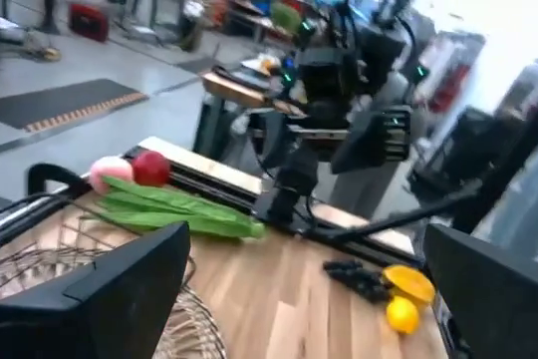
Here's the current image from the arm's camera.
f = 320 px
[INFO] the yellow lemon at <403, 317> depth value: 57.2 cm
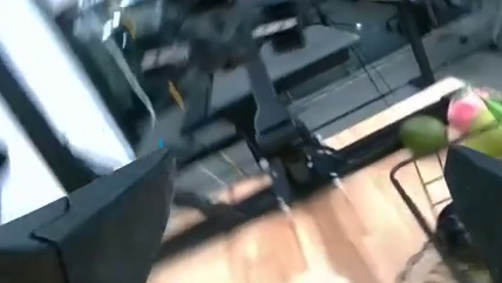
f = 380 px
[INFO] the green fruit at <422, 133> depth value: 63.5 cm
